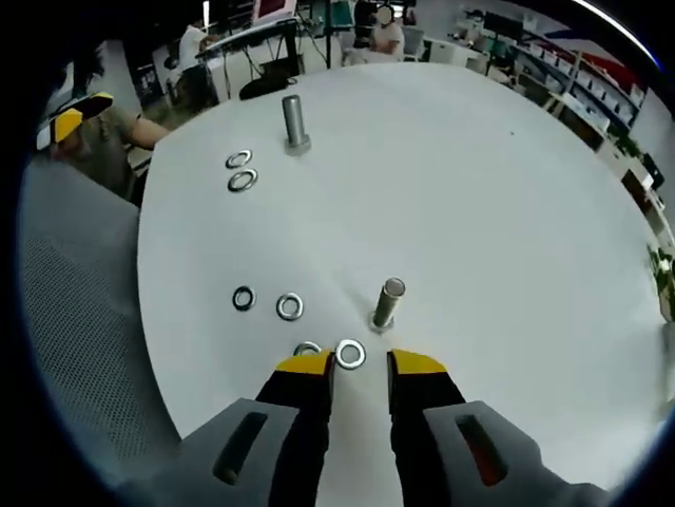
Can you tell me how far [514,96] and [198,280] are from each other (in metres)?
0.989

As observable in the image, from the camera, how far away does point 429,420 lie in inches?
2.01

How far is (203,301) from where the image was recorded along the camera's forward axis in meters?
0.145

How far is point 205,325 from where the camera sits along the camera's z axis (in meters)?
0.135

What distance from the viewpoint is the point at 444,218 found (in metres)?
0.185

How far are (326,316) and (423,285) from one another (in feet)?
0.233

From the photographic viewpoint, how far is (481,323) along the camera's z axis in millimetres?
136

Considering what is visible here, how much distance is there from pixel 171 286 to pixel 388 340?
7.43 inches

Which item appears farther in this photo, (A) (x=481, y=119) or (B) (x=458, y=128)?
(A) (x=481, y=119)

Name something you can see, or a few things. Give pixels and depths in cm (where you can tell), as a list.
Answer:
- white table [475, 189]: 20.5 cm
- dark ring [244, 298]
- silver washer [350, 354]: 13.0 cm
- grey mesh chair [74, 317]
- steel threaded stud [388, 303]: 9.7 cm

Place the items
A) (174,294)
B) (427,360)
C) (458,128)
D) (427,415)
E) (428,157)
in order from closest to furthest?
(427,415) → (427,360) → (174,294) → (428,157) → (458,128)

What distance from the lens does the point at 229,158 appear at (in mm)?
239

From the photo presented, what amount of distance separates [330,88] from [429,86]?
23.7cm

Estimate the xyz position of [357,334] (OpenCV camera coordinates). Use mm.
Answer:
(3, 52, 136)

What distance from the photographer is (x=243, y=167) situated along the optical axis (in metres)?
0.227

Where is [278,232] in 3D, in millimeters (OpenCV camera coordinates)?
(-61, -16, 177)

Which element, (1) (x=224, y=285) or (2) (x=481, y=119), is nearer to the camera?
(1) (x=224, y=285)

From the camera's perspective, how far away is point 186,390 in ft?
0.353
